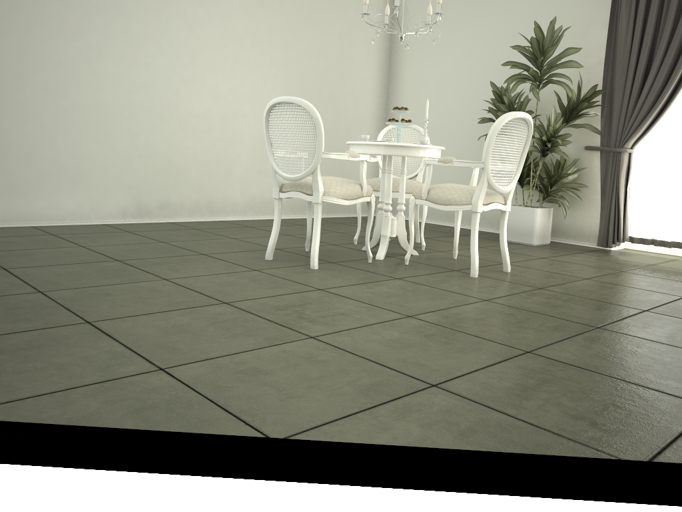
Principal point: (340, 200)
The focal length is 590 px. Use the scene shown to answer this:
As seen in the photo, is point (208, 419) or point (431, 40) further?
point (431, 40)

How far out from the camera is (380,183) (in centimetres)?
447

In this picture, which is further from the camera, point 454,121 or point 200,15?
point 454,121

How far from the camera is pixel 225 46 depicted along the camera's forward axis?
234 inches

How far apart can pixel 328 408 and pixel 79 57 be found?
14.5 feet

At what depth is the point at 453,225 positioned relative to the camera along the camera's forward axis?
6.90 m

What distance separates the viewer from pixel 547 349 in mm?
2291

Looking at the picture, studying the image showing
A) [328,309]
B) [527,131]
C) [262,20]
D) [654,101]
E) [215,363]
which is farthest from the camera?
[262,20]

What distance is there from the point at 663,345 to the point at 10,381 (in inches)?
94.8

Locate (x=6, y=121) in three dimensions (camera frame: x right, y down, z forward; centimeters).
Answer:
(-265, -62, 466)

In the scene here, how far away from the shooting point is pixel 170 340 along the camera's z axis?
2.13 meters

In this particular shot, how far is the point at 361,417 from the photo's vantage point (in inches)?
62.0

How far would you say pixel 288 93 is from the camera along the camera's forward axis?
6551 mm

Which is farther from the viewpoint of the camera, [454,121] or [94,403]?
[454,121]

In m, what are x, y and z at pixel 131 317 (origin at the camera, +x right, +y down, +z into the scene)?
(-0.85, 0.47, 2.39)

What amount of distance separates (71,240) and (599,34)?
5.02m

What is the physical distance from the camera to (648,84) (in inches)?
199

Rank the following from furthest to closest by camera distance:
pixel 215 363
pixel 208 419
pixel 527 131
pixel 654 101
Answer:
pixel 654 101, pixel 527 131, pixel 215 363, pixel 208 419

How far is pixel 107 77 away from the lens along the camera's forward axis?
17.0 ft

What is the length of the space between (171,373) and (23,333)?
2.24 ft

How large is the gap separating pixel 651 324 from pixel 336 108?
15.9ft

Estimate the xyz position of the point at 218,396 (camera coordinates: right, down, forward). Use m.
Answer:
(-0.34, 0.55, 1.66)

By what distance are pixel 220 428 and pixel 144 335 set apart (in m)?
0.82
